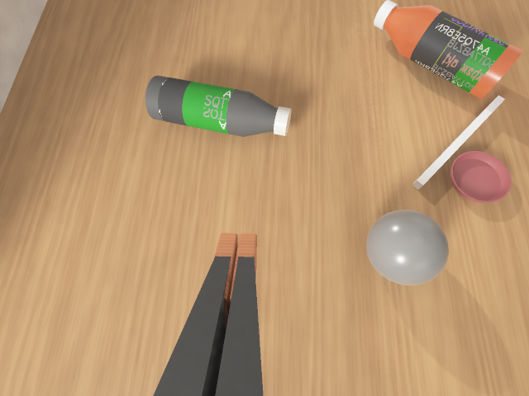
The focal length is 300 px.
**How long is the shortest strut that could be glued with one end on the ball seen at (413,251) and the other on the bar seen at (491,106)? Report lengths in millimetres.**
Approximately 47 mm

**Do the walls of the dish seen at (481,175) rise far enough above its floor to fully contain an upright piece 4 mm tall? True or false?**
True

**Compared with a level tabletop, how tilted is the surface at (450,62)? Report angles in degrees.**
Approximately 73 degrees

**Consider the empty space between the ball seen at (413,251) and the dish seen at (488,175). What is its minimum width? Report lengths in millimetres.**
Approximately 65 mm

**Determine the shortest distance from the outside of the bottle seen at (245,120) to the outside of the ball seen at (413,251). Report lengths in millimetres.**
Approximately 131 mm

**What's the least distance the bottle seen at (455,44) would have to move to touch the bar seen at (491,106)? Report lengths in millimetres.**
Approximately 11 mm

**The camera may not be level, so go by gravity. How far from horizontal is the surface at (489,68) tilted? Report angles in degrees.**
Approximately 49 degrees

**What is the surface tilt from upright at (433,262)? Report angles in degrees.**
Approximately 52 degrees

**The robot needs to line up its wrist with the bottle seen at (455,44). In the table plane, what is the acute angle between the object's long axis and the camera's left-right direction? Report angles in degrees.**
Approximately 42 degrees

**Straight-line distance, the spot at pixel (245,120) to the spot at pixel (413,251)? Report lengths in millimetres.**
Approximately 202 mm

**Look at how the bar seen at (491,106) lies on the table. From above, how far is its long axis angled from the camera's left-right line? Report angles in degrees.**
Approximately 44 degrees

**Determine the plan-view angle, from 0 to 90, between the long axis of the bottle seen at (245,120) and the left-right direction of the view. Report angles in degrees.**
Approximately 14 degrees

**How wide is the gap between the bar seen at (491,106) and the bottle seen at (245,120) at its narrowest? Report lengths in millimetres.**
Approximately 146 mm

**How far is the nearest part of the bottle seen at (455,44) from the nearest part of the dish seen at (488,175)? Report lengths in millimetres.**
Approximately 66 mm

